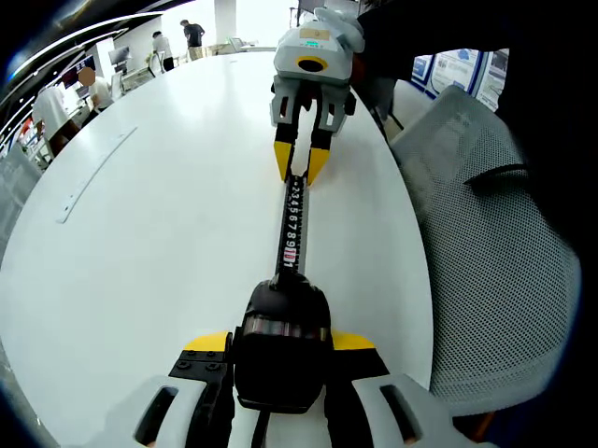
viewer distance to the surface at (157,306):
15.0 cm.
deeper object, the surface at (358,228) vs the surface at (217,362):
The surface at (358,228).
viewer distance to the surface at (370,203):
23.1 cm.
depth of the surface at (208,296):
16.2 cm.
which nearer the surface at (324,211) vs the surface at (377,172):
The surface at (324,211).
